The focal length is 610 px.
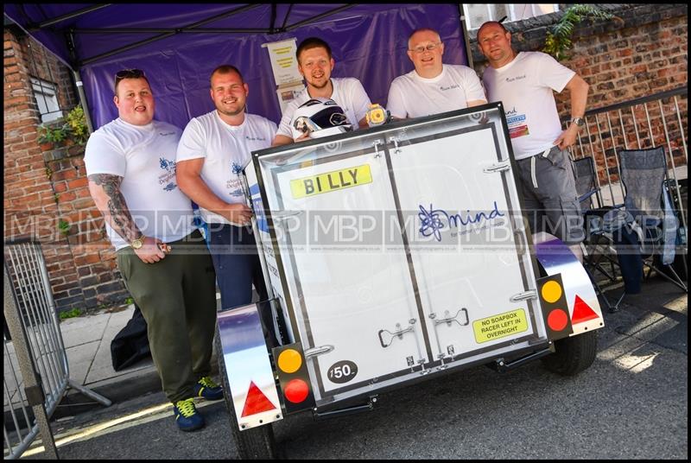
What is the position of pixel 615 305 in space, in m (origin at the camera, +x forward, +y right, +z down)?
(4.84, 2.15, 0.59)

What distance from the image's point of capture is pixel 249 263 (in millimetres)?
4160

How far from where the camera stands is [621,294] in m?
5.10

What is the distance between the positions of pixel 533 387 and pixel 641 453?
942mm

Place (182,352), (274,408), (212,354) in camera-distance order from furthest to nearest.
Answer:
(212,354), (182,352), (274,408)

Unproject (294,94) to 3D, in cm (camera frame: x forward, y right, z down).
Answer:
(588, -50, -133)

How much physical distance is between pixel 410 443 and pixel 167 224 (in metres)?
2.10

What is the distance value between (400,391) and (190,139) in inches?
85.2

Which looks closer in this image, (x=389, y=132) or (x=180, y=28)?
(x=389, y=132)

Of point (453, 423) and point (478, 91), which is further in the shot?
point (478, 91)

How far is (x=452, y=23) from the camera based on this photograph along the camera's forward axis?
608cm

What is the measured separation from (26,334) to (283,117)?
84.2 inches

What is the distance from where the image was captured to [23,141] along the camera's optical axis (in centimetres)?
708

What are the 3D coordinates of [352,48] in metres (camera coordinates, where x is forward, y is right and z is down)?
(5.94, 0.07, -1.79)

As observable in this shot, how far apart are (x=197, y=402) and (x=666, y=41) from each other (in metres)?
7.76

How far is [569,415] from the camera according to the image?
3215 millimetres

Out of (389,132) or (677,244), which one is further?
(677,244)

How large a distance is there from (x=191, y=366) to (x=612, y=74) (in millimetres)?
6906

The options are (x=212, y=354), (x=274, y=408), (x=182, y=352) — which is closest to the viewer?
(x=274, y=408)

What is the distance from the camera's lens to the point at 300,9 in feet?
18.5

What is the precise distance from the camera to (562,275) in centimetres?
345

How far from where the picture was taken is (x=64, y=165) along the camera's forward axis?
23.5ft

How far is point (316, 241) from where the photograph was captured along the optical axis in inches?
123
